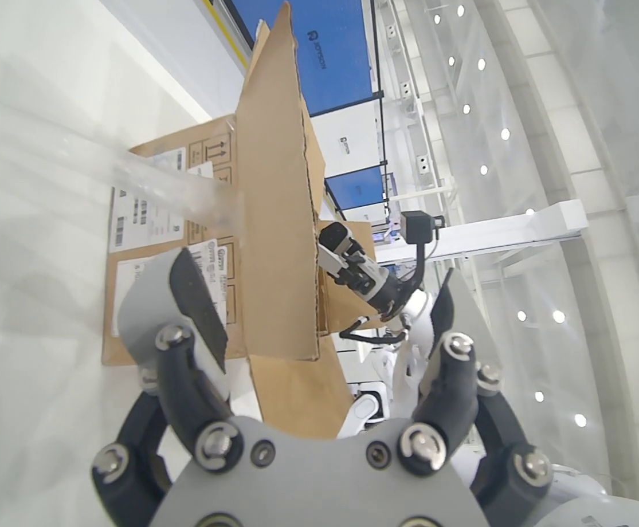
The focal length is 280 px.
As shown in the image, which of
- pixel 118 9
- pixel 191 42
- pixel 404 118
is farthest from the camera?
pixel 404 118

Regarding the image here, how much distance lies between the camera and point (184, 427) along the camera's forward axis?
0.066 meters

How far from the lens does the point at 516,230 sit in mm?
4691

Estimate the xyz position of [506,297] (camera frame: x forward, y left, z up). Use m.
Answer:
(6.050, -4.194, -0.770)

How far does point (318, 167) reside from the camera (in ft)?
1.731

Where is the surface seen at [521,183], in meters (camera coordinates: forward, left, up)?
(4.868, -3.701, 1.465)

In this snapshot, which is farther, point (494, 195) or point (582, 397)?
point (494, 195)

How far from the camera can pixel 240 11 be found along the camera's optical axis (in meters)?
2.006

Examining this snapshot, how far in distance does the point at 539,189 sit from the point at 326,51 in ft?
14.172

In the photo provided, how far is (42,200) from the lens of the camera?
0.231 meters

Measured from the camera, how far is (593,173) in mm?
3849

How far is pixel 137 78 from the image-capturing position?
13.75 inches

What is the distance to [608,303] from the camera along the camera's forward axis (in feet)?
11.928

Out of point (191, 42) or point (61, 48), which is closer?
point (61, 48)

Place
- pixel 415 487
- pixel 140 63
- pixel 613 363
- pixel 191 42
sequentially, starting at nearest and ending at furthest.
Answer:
pixel 415 487
pixel 140 63
pixel 191 42
pixel 613 363

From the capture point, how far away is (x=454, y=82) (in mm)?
6168

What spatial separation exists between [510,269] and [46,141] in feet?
23.750

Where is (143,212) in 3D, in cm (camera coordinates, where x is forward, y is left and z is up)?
(28.0, 18.3, 5.4)

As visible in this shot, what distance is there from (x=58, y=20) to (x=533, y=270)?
265.71 inches

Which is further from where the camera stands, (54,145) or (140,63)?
(140,63)

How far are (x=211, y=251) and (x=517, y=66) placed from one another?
21.704 feet

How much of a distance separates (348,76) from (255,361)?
3.094 meters

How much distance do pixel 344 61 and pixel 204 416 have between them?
3.083 metres
